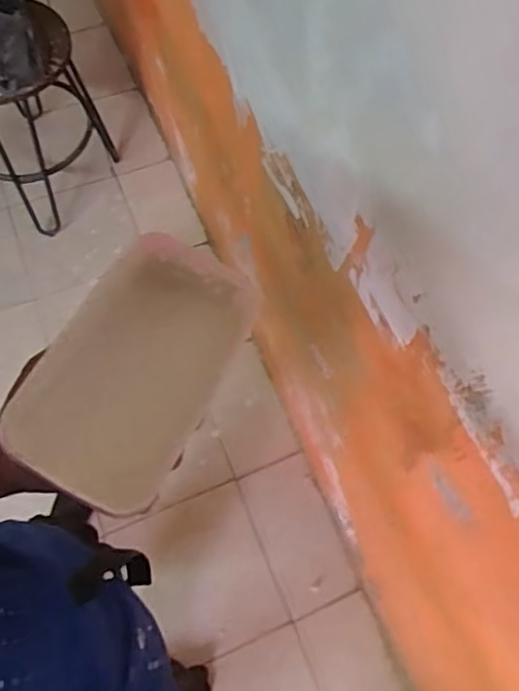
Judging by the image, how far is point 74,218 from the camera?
159.4 cm

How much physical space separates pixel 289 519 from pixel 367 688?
33.9cm

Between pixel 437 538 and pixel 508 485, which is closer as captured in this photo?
pixel 508 485

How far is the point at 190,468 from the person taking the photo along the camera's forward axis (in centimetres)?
139.8

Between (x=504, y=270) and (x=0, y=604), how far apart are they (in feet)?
1.398

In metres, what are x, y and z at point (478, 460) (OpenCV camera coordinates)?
(0.222, 0.115, 0.652)

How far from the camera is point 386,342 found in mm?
759

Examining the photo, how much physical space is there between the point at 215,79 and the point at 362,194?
747 millimetres

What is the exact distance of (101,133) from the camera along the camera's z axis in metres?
1.508

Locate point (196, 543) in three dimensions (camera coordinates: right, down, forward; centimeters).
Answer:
(-13.2, 41.4, 136.5)

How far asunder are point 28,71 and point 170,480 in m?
0.892

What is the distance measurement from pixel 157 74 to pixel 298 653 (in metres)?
1.277

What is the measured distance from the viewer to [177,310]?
48.4 cm

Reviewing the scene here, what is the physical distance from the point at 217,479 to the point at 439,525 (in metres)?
0.653

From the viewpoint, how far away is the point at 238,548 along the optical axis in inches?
53.19

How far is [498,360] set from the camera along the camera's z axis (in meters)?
0.536

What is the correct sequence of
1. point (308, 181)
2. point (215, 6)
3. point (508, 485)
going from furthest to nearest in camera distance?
point (215, 6), point (308, 181), point (508, 485)

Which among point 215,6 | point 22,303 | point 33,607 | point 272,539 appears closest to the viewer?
point 33,607

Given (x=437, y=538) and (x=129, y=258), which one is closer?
(x=129, y=258)

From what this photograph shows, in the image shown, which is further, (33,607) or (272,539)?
(272,539)

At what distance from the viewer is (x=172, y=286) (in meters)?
0.485

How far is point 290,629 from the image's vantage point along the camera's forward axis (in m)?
1.296

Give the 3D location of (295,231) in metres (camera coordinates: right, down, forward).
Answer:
(0.053, -0.168, 0.904)
